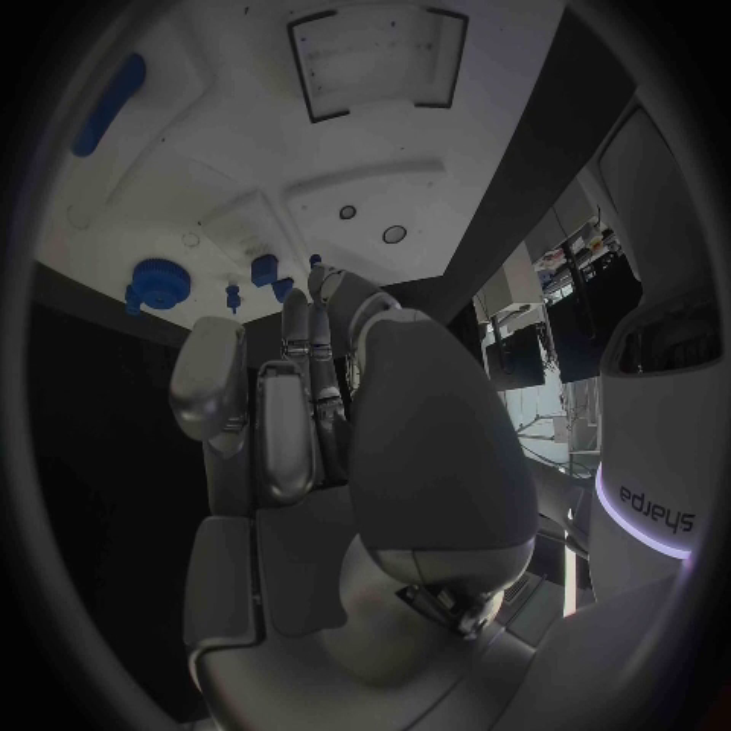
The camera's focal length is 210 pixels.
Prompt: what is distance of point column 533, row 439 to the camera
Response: It's 292.0 centimeters away.

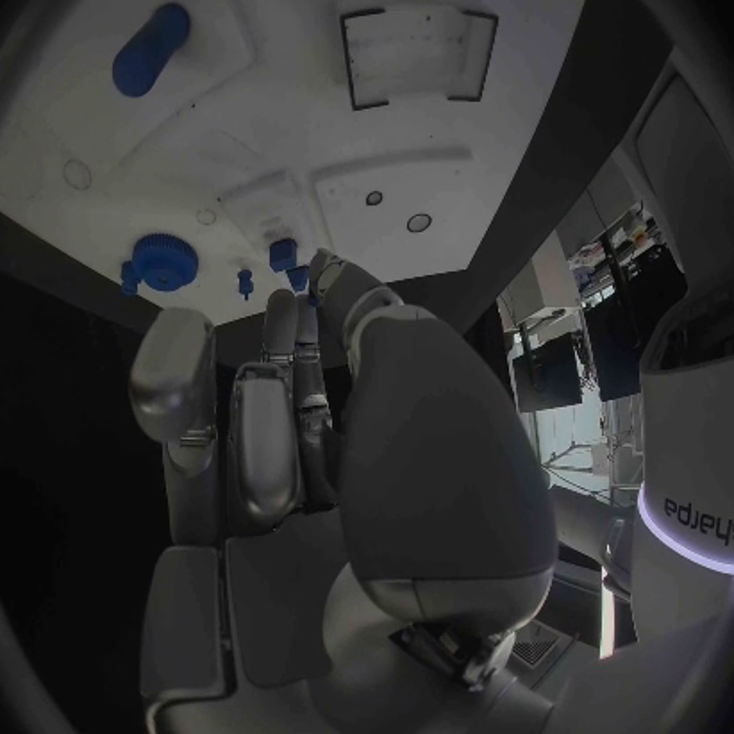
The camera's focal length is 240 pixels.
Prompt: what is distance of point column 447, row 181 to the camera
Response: It's 15.7 centimeters away.

